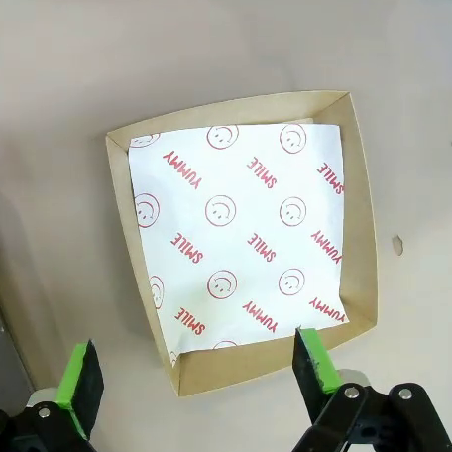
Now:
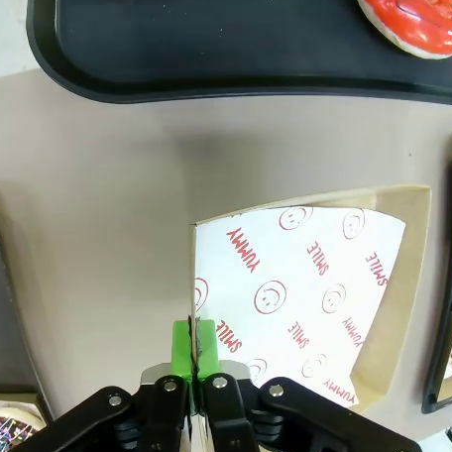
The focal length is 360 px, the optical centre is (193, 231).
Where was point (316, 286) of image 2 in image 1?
moved
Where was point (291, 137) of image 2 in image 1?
[395, 40]
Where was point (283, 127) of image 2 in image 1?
[384, 28]
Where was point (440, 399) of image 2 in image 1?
out of view
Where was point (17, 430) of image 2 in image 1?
out of view
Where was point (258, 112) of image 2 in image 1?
[353, 7]
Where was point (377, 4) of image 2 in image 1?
out of view
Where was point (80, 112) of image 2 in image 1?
[107, 1]
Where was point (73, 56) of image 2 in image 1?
out of view
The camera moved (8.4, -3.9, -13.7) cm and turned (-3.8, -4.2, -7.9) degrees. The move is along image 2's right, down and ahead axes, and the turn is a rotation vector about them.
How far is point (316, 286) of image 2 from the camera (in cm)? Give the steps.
Match in image 1: it moved, so can't triangulate
Estimated depth ~ 15.1 cm
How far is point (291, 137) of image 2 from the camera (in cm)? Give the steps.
Match in image 1: (395, 40)
Lens distortion: too large to triangulate
Estimated depth ~ 31.9 cm
